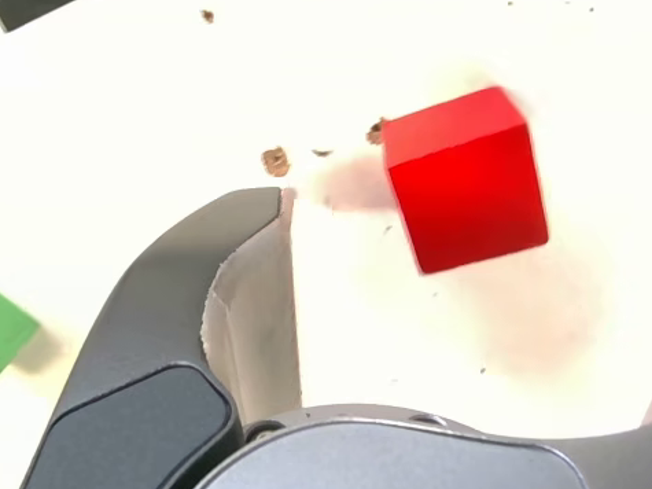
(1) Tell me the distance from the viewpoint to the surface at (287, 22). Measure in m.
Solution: 0.177
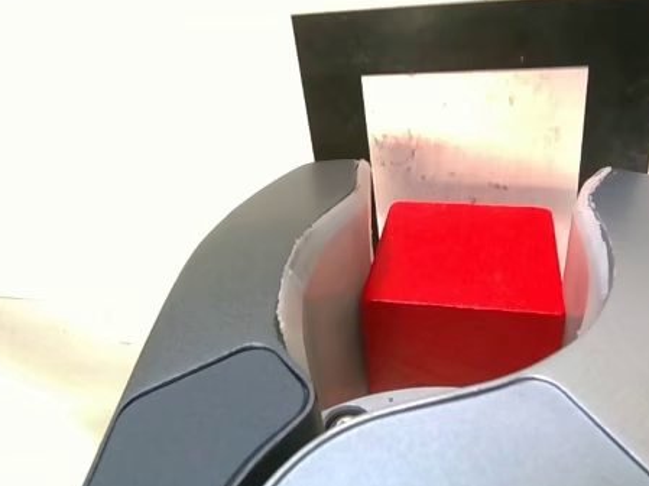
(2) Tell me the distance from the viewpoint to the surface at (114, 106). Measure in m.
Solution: 0.189
